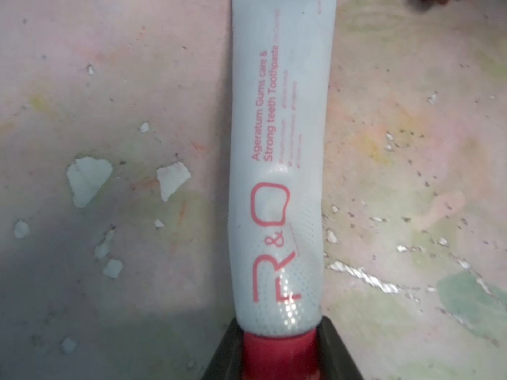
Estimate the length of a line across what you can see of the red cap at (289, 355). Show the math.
Real span ~ 2.4 cm
Opposite edges: (242, 355), (317, 355)
Apparent span = 317 - 242 = 75 px
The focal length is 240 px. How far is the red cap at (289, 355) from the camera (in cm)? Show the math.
Distance from the camera = focal length * real span / apparent span = 240 * 2.4 / 75 = 7.7 cm
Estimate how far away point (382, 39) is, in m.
0.118
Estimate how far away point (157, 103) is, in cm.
10.7
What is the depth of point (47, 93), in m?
0.105
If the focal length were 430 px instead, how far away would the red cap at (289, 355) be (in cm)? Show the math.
Distance from the camera = focal length * real span / apparent span = 430 * 2.4 / 75 = 13.8 cm
